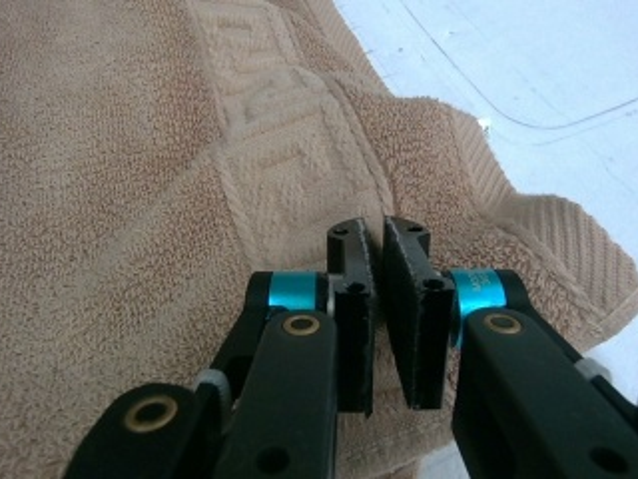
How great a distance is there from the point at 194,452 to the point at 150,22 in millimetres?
210

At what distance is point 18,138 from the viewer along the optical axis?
0.594ft

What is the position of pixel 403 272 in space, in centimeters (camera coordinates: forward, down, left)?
(8.8, 0.7, -1.7)

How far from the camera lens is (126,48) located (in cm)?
19.9

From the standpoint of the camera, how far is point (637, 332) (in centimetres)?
14.9

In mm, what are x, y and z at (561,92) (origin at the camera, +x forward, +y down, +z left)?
(200, -69, -114)

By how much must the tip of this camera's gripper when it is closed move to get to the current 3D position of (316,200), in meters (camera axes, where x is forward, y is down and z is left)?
(0.031, -0.019, 0.012)

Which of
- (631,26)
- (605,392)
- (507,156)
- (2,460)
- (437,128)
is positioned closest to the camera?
(605,392)

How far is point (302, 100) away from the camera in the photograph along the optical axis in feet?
0.547

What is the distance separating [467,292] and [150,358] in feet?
0.297

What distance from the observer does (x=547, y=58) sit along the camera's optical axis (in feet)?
0.690

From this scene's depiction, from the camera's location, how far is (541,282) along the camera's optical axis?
11.5 centimetres

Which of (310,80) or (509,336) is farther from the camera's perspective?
(310,80)

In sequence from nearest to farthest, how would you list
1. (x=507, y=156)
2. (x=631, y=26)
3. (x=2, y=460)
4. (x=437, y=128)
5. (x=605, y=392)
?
(x=605, y=392)
(x=2, y=460)
(x=437, y=128)
(x=507, y=156)
(x=631, y=26)

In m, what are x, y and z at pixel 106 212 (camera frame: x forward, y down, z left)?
(0.166, -0.010, 0.081)

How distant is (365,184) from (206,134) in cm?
7.5

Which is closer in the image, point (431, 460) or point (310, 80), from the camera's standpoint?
point (431, 460)

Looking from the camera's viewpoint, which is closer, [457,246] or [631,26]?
[457,246]

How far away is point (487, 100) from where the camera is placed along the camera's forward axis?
0.200 m

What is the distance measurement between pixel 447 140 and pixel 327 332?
112 mm

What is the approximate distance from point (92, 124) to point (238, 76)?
6.4 centimetres

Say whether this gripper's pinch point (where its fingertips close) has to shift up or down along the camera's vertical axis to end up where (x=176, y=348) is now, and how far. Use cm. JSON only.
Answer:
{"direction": "down", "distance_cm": 2.4}

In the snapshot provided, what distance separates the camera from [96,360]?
0.127 m

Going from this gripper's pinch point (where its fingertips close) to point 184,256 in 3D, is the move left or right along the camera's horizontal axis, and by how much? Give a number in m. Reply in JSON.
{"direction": "left", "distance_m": 0.056}

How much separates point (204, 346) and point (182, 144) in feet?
0.296

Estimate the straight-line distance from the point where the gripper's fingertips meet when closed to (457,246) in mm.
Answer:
39

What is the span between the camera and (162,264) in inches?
5.75
